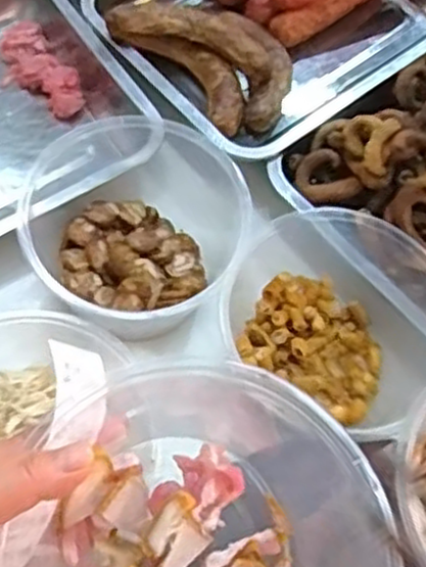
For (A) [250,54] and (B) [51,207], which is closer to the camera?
(B) [51,207]

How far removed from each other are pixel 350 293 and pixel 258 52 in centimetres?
24.7

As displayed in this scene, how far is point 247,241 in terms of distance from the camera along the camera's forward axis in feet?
1.830

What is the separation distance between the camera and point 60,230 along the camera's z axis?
24.23 inches

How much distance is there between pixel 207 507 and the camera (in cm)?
41.6

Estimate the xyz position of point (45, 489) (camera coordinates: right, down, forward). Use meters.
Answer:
(-0.067, 0.082, 0.307)

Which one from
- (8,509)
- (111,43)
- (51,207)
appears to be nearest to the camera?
(8,509)

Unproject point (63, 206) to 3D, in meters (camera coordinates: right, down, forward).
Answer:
(-0.123, -0.063, 0.620)

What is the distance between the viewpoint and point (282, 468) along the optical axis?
547mm

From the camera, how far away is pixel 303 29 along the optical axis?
2.460 ft

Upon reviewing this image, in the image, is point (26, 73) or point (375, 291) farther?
point (26, 73)

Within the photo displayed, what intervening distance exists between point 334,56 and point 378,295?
279 mm

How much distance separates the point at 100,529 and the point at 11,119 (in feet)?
1.398

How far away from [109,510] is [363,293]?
304mm

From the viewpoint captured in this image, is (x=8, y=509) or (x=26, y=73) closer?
(x=8, y=509)

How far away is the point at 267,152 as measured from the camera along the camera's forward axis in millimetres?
659

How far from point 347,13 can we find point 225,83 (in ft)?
0.611

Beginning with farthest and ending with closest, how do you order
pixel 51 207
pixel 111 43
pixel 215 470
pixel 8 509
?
pixel 111 43 > pixel 51 207 > pixel 215 470 > pixel 8 509

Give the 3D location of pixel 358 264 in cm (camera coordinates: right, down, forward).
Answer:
(11.5, -1.6, 61.8)

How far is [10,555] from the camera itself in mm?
359

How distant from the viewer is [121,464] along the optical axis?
41.7 cm

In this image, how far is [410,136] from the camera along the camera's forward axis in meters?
0.627

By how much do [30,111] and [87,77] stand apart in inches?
2.79
